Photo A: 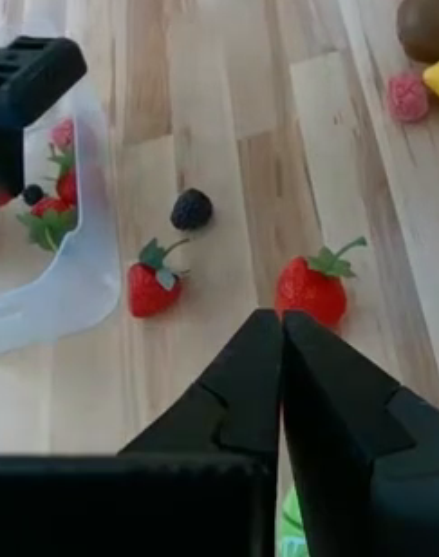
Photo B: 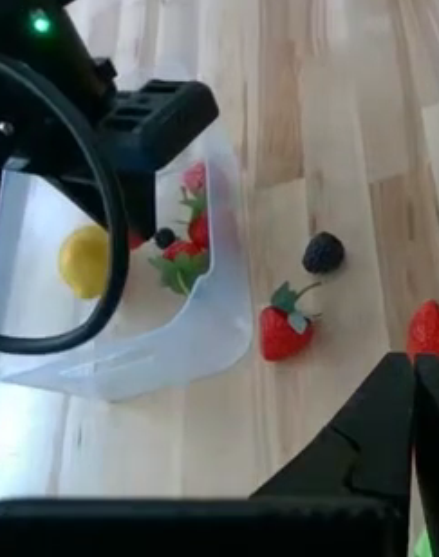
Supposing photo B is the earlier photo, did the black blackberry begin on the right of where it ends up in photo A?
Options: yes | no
yes
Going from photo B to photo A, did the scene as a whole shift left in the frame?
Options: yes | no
yes
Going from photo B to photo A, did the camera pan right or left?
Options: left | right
right
